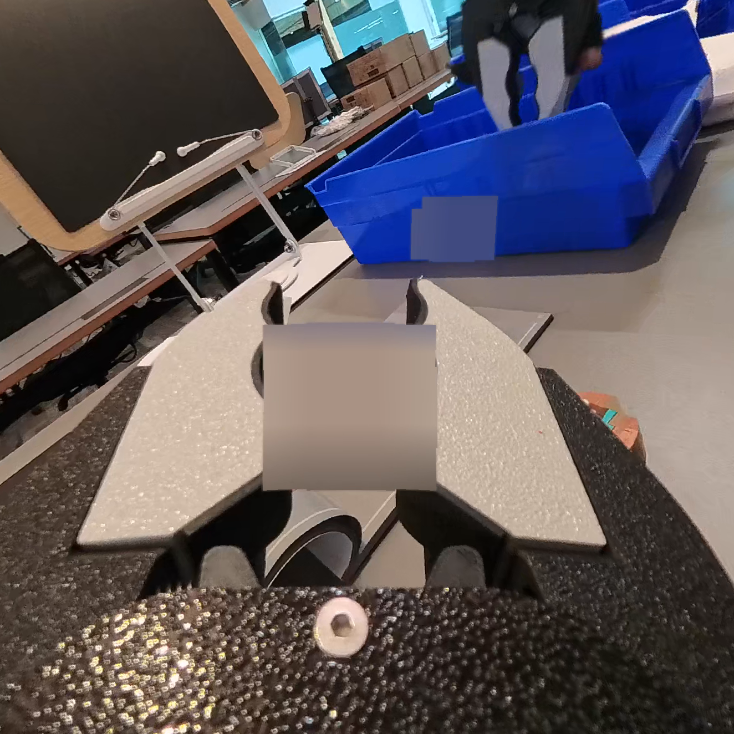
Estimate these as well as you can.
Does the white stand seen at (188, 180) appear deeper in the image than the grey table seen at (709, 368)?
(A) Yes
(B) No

A

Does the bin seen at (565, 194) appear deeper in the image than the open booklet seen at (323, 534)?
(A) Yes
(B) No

A

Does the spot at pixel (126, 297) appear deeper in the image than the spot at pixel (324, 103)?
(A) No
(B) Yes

A

